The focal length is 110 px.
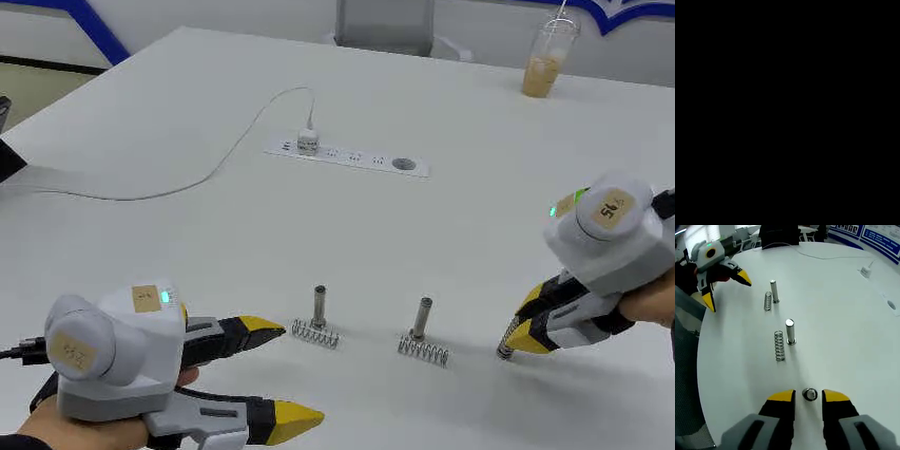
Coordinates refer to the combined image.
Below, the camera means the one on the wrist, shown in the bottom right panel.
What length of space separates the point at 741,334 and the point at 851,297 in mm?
287

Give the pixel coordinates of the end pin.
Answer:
(809,393)

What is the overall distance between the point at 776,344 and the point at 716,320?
18.5 centimetres

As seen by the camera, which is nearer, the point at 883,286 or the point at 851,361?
the point at 851,361

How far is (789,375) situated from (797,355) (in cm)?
3.6

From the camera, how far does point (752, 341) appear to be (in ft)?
0.670

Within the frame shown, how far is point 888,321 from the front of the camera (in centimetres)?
20.3

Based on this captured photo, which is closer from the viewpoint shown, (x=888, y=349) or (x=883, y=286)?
(x=888, y=349)

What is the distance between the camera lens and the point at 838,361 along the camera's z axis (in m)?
0.172

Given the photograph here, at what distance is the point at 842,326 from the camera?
204 mm

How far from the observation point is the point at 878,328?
19.5cm

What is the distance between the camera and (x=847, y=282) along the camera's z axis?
27.8cm

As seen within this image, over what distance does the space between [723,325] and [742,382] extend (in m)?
0.141

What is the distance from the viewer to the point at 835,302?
0.777 feet

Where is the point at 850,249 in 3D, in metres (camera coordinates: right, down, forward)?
(0.426, -0.683, 0.516)

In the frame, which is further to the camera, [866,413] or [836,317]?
[836,317]

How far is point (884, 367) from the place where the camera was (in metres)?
0.152

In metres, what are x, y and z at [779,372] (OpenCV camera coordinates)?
(-0.015, 0.058, 0.173)
